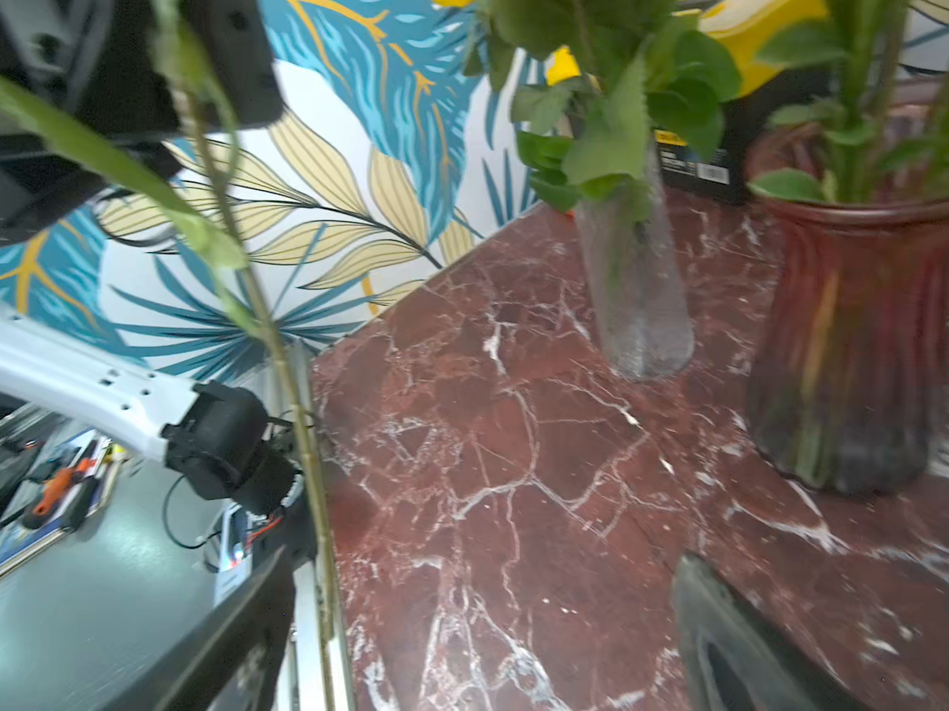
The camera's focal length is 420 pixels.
From the hand camera's perspective, the big leaf at x=610, y=146 is offset from the gripper centerline by 7.5 cm up.
For the jaws to reach the vase at x=627, y=238, they need to travel 11.1 cm right, 0.8 cm up and 25.5 cm forward.
The approach depth from the fingertips to the big leaf at x=610, y=146 is about 14.9 cm.
